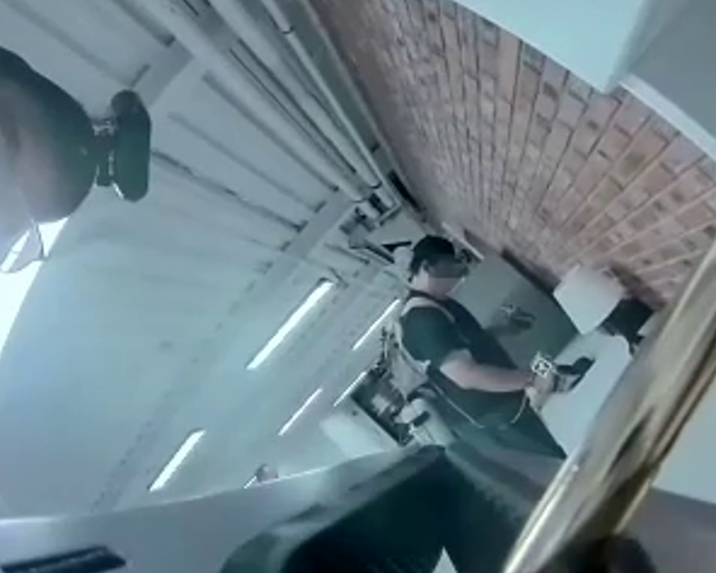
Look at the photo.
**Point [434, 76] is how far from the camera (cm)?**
105.0

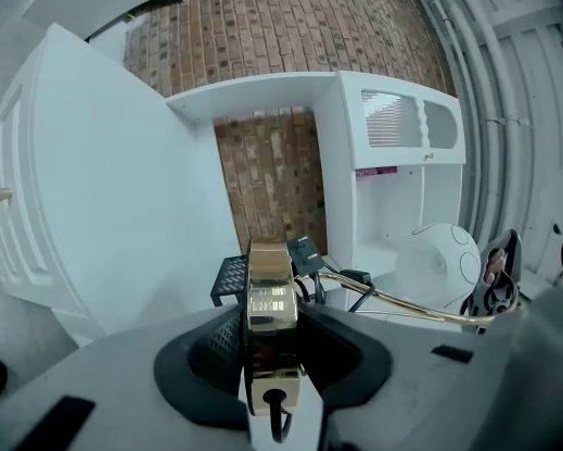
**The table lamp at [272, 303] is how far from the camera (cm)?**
9.3

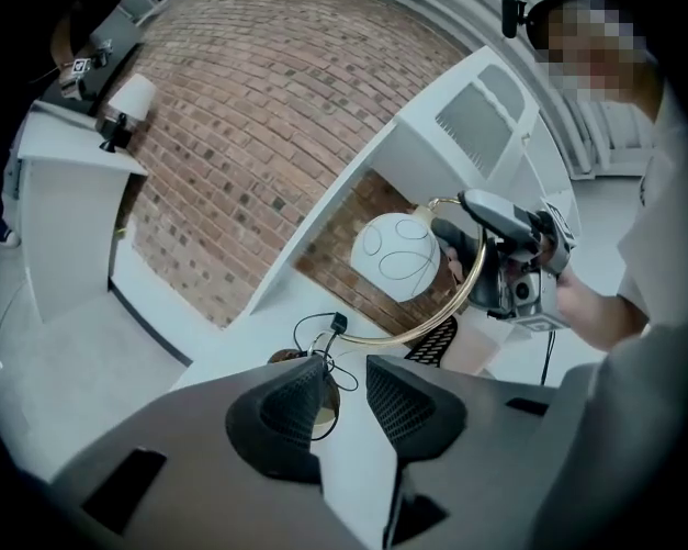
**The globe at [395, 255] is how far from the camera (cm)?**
19.8

